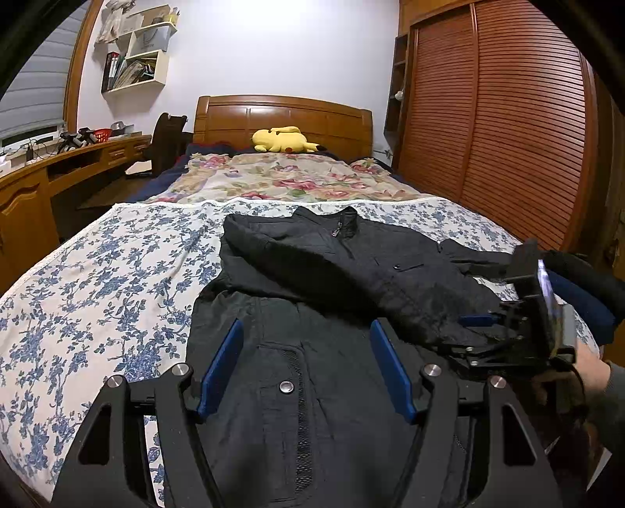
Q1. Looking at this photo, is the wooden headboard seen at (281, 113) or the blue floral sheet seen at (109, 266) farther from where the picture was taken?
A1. The wooden headboard, it's more distant.

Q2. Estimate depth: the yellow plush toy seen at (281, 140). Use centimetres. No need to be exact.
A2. The camera is 147cm from the yellow plush toy seen at (281, 140).

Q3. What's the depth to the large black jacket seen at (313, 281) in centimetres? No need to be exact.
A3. 29cm from the camera.

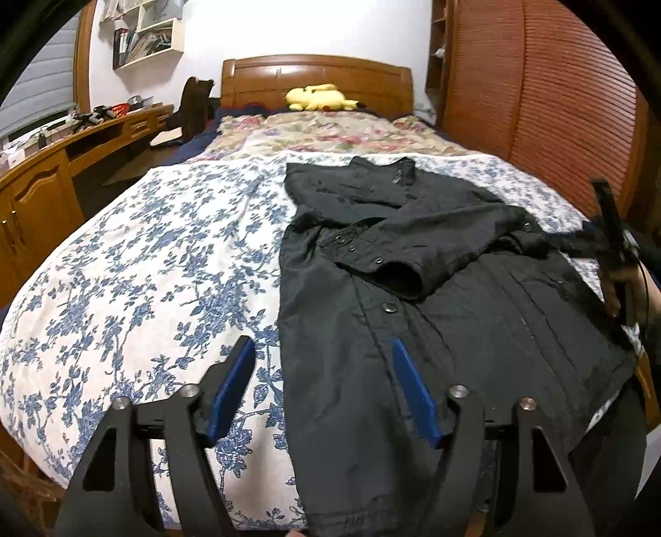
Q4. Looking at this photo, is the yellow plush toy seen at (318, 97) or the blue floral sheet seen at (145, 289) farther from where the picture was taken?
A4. The yellow plush toy, it's more distant.

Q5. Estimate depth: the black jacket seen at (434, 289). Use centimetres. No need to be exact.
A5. The camera is 24cm from the black jacket seen at (434, 289).

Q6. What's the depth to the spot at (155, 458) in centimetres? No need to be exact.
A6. 11cm from the camera.

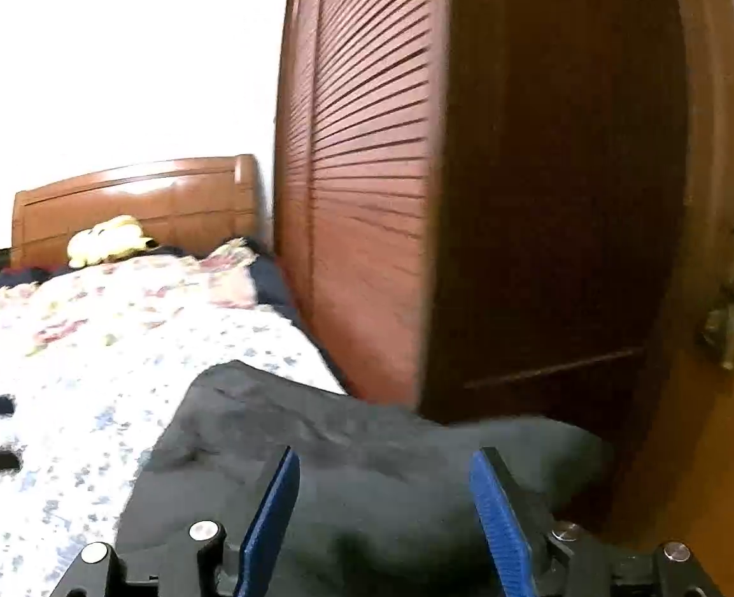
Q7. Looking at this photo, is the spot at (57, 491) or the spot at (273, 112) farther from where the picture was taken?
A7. The spot at (273, 112), it's more distant.

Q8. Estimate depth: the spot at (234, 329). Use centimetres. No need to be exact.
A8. The camera is 79cm from the spot at (234, 329).

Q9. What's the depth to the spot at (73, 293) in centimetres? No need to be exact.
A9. 134cm from the camera.

